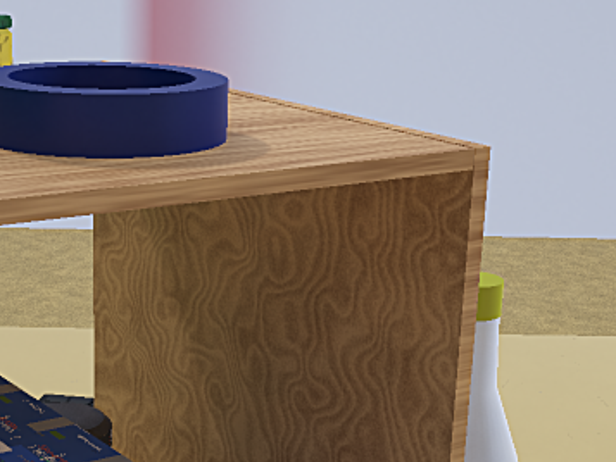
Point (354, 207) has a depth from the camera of 63.4 cm.
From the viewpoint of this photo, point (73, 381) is 117.9 cm away.
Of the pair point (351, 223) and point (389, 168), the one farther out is point (351, 223).
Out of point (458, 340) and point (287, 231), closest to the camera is point (458, 340).
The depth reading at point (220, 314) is 73.3 cm.
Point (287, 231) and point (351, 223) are 5.0 cm apart.
